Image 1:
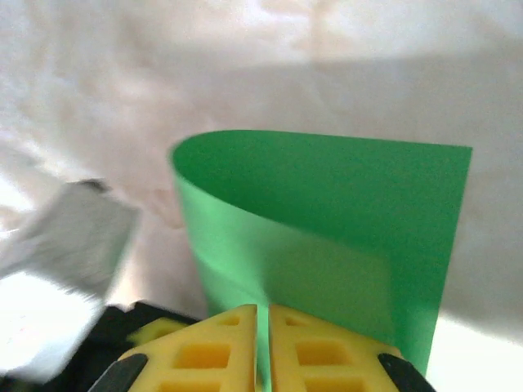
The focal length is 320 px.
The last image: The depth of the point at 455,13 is 8.1 centimetres.
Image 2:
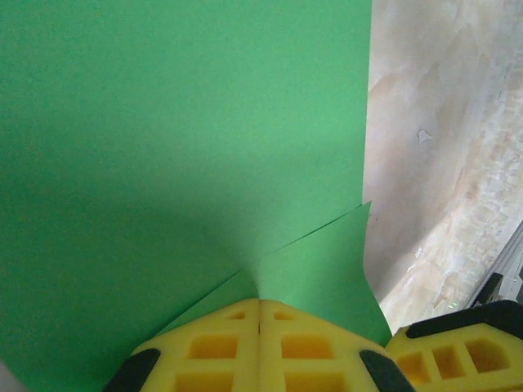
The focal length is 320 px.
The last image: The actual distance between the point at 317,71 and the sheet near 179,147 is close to 4.4 centimetres.
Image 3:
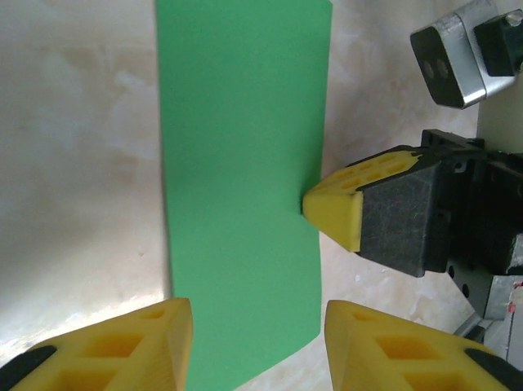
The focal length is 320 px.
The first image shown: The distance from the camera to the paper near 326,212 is 10.5 centimetres.
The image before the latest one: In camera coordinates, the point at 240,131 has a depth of 7.3 centimetres.
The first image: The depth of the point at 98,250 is 8.5 centimetres.
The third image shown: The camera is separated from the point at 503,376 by 5.6 centimetres.
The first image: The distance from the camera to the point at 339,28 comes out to 10.0 centimetres.
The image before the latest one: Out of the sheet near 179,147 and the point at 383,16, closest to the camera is the sheet near 179,147.
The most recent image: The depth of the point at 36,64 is 9.9 centimetres.
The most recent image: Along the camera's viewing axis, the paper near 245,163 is 15.5 centimetres out.
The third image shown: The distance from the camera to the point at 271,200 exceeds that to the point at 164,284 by 3.1 centimetres.
